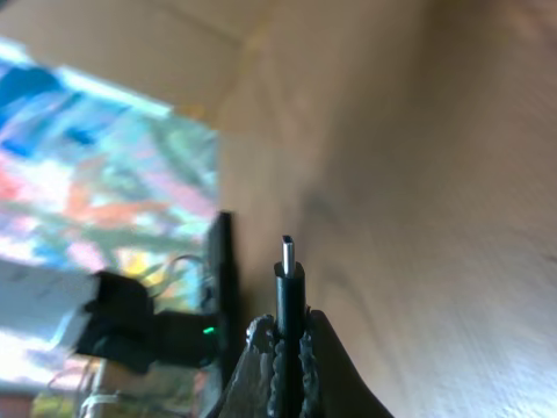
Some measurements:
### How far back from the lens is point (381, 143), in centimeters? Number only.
30.3

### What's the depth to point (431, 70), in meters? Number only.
0.273

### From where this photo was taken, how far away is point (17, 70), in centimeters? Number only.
77.9

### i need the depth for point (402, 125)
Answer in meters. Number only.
0.286

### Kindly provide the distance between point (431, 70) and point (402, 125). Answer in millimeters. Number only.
44

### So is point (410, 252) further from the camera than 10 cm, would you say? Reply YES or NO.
YES

